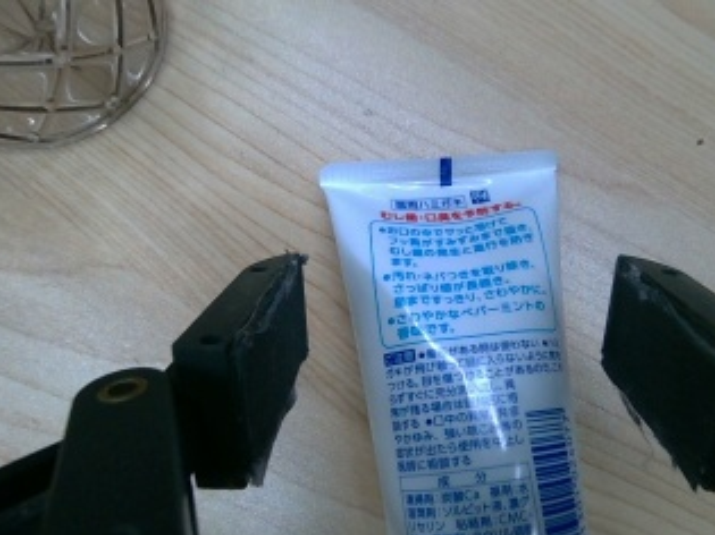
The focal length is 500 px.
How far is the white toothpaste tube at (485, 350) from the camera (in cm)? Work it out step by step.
Physical size ≈ 4.6 cm
Opposite edges: (361, 361), (564, 344)
Size in the image = √((564 - 361)² + (361 - 344)²) = 204 px
Depth = focal length × physical size / size in the image = 500 × 4.6 / 204 = 11.3 cm
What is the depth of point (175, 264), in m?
0.130
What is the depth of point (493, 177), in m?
0.127
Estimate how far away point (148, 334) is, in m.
0.127
